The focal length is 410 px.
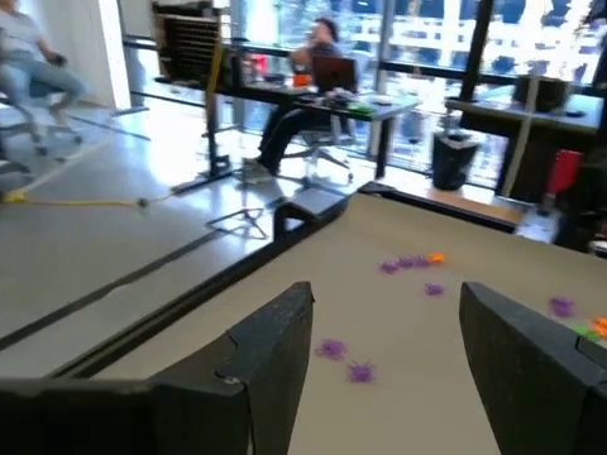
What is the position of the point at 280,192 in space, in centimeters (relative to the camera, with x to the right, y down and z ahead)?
(-16.5, -25.3, 301.8)

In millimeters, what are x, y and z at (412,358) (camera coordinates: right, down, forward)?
(114, 136, 415)

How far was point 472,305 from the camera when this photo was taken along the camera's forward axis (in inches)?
3.65

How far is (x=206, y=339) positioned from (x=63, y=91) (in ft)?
12.34

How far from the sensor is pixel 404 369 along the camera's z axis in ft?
1.31

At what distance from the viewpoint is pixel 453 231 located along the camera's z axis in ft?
2.18

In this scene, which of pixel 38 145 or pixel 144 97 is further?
pixel 144 97

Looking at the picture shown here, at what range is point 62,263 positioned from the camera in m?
2.11

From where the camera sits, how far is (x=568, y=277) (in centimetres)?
55.3

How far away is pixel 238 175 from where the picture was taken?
3258 mm

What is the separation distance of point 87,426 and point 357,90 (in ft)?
8.29

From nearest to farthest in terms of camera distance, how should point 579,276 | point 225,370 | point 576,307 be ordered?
point 225,370, point 576,307, point 579,276

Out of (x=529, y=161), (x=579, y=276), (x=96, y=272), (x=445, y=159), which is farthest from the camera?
(x=445, y=159)

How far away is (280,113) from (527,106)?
7.774 ft

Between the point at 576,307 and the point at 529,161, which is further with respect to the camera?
the point at 529,161

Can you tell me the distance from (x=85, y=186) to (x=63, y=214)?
0.44 meters

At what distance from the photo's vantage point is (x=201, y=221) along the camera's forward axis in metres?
2.56

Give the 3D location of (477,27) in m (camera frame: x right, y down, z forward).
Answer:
(0.437, -0.504, 0.995)

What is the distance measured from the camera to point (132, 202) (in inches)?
108.67

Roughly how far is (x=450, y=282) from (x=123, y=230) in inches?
88.57

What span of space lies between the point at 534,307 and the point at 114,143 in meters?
4.00

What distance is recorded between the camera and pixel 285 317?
0.273ft

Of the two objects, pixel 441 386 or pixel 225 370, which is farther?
pixel 441 386
